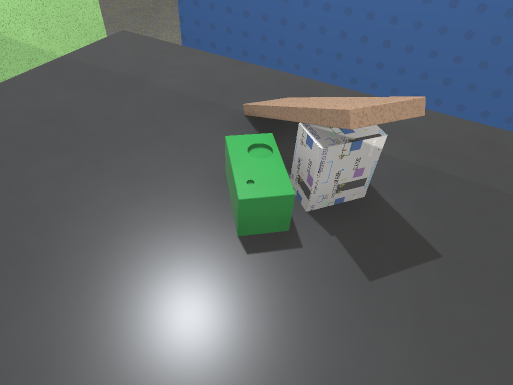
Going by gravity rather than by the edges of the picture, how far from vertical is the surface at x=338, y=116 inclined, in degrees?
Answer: 0
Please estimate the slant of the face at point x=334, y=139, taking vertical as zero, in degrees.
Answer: 89
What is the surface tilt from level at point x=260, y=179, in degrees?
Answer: 1
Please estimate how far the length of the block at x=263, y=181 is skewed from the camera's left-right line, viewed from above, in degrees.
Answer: 79
